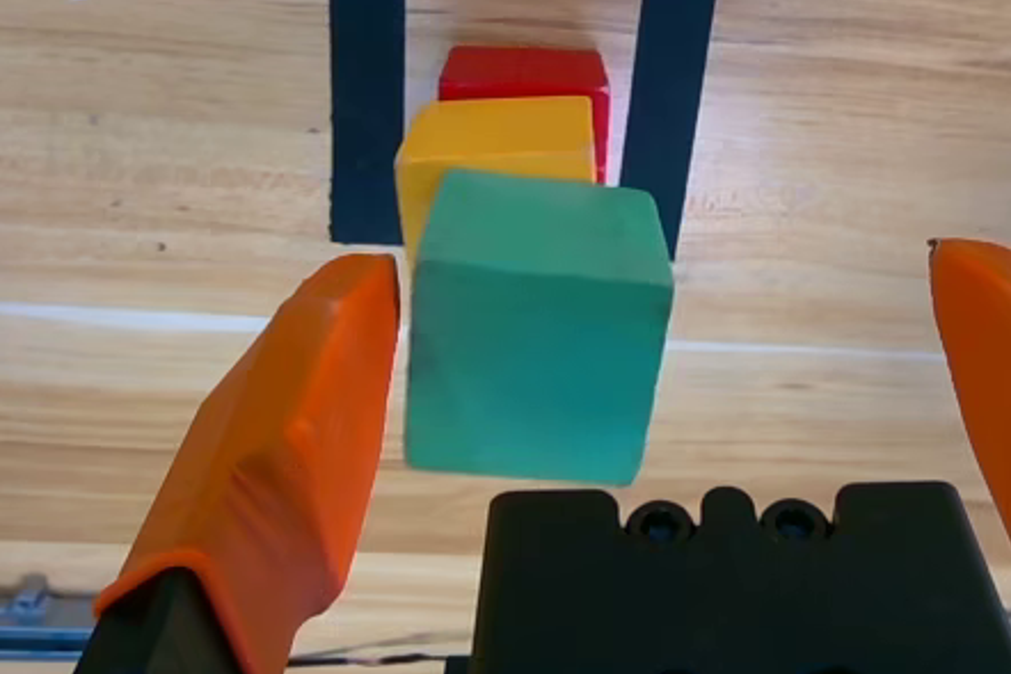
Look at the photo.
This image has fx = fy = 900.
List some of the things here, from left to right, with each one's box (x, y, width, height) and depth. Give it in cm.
yellow cube: [396, 96, 199, 169]; 18.1 cm
green cube: [405, 171, 267, 313]; 13.9 cm
red cube: [439, 46, 172, 137]; 21.9 cm

